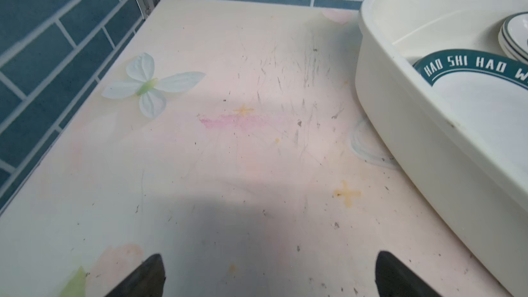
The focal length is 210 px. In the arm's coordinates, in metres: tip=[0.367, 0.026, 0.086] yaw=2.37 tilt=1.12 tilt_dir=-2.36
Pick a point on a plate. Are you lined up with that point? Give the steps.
Plate: at (523, 109)
Spot straight below the gripper: (261, 283)
Error right in the image: about 0.266 m
Error up in the image: about 0.137 m
Image right, in the arm's axes = (cos(yaw), sin(yaw)) = (cos(2.37), sin(2.37)) = (-0.717, 0.697)
Image up, in the arm's axes = (-sin(yaw), cos(yaw)) = (-0.697, -0.717)
Move = error right * image right + error up * image up = 0.266 * (-0.717, 0.697) + 0.137 * (-0.697, -0.717) = (-0.286, 0.087) m
Goal = tip + move = (0.367, 0.026) + (-0.286, 0.087) = (0.081, 0.113) m
Distance to move = sqrt((-0.286)^2 + 0.087^2) = 0.299 m
Lined up (within 0.02 m)? 0.299 >= 0.02, so no
